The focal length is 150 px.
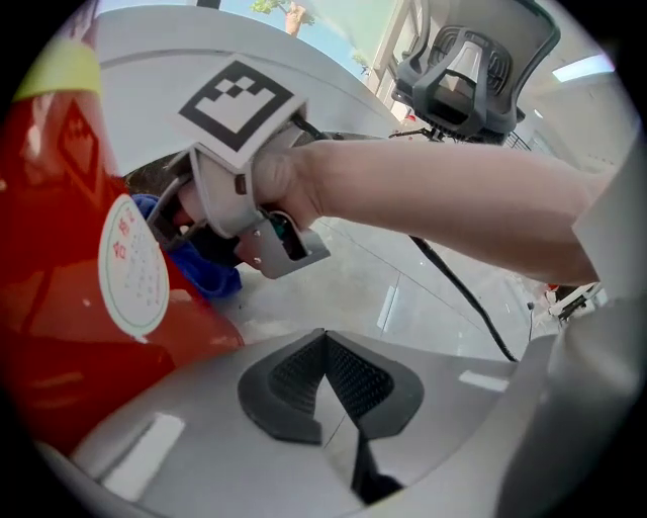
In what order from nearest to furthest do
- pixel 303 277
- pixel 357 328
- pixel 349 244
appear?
pixel 357 328, pixel 303 277, pixel 349 244

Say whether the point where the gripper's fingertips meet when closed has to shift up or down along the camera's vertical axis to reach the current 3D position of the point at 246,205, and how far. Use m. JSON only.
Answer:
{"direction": "up", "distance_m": 0.089}

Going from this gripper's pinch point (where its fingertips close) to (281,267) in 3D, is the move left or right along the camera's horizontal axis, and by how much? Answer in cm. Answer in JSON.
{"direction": "left", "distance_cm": 4.4}

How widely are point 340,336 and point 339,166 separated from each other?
0.11 m

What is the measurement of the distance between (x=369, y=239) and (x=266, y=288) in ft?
0.72

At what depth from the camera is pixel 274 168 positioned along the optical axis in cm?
10.9

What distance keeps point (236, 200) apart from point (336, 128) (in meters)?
0.79

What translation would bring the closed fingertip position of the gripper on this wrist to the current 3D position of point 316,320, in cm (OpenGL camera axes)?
(-1.4, -2.7, -7.2)

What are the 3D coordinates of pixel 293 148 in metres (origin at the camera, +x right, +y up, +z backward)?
(-0.024, 0.091, -0.112)

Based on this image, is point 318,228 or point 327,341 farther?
point 318,228

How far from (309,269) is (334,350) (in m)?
0.16

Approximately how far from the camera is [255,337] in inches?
6.04

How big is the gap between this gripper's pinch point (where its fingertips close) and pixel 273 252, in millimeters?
78

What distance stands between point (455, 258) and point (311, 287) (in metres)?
0.43

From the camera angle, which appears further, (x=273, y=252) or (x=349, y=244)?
(x=349, y=244)

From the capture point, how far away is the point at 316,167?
0.370 ft

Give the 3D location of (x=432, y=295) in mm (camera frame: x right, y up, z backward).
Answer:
(211, -77, -250)

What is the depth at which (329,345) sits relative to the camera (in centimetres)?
7.7

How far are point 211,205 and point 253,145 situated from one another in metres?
0.05

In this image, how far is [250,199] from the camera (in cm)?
9.8

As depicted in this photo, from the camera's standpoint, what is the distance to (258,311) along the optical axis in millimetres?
172

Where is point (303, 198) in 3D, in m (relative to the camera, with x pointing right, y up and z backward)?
(-0.015, 0.049, -0.124)

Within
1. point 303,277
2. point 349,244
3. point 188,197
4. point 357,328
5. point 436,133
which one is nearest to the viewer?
point 188,197

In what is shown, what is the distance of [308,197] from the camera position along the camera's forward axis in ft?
0.41

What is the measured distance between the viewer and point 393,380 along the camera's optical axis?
0.125 feet

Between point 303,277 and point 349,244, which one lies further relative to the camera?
point 349,244

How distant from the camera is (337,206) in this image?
0.11 m
